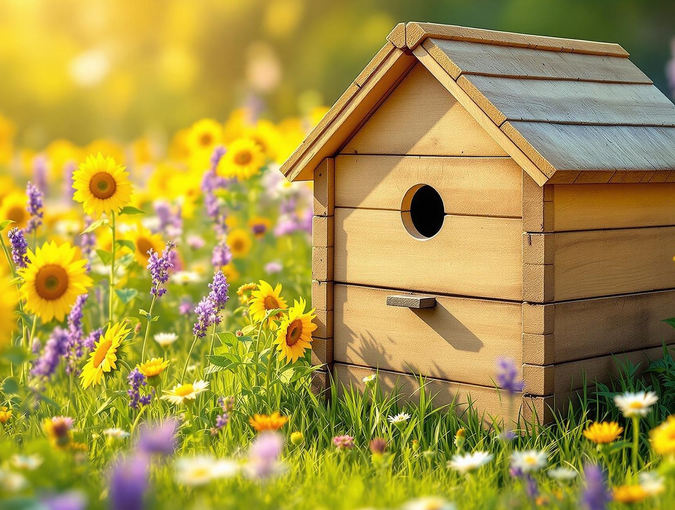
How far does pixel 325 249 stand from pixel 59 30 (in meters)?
14.1

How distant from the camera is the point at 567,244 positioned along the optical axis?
299cm

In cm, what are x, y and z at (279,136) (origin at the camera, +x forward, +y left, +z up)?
(472, 29, 58)

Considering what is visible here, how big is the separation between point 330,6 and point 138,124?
13.1 ft

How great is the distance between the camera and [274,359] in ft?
11.3

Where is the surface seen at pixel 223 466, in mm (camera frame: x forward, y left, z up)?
(1993, 234, -435)

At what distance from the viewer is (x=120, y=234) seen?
423 centimetres

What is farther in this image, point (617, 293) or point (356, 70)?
point (356, 70)

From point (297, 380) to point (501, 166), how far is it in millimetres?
1063

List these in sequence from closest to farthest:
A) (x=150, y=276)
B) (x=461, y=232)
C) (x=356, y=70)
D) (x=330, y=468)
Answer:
(x=330, y=468) < (x=461, y=232) < (x=150, y=276) < (x=356, y=70)

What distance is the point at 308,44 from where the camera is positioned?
16419mm

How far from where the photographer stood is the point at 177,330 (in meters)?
4.14

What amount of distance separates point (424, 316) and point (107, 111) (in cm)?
1189

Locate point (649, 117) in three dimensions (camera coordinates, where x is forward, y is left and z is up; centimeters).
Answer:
(350, -114, 50)

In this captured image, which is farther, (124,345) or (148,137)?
(148,137)

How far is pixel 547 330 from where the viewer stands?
2.91 m

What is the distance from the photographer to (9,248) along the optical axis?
477 centimetres

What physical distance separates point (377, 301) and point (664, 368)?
98cm

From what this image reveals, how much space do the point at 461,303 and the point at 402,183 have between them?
0.48 m

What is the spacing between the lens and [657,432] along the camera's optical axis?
2269 mm

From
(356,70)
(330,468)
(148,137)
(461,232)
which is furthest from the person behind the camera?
(356,70)

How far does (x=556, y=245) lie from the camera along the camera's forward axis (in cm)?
294

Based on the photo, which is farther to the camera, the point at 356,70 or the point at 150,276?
the point at 356,70
